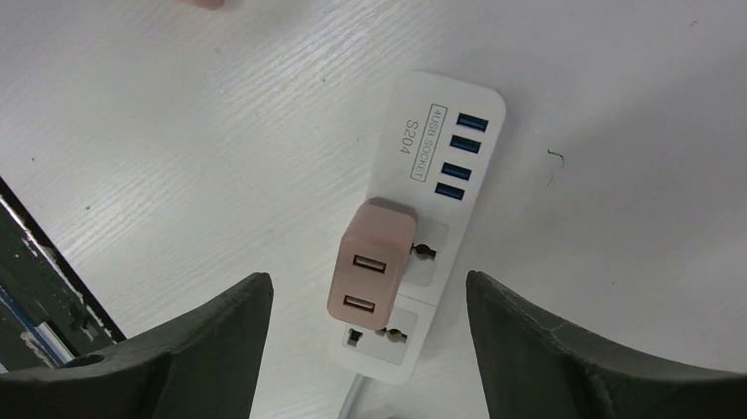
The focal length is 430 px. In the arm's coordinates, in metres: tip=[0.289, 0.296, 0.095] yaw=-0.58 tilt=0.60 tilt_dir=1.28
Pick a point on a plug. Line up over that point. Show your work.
Plug: at (377, 240)
Going straight down, the gripper lands at: (372, 266)
Gap right in the picture ≈ 0.002 m
Gap up in the picture ≈ 0.010 m
Picture right, in the arm's axes = (cos(yaw), sin(yaw)) = (cos(-0.58), sin(-0.58)) = (0.836, -0.548)
Picture up, in the arm's axes = (-sin(yaw), cos(yaw)) = (0.548, 0.836)
Move = gap right * picture right + gap up * picture up = 0.002 * (0.836, -0.548) + 0.010 * (0.548, 0.836) = (0.007, 0.007) m
Goal = tip + move = (0.289, 0.296) + (0.007, 0.007) = (0.296, 0.303) m
Length of the move = sqrt(0.007^2 + 0.007^2) = 0.010 m
Already lined up (within 0.02 m)? 0.010 < 0.02, so yes
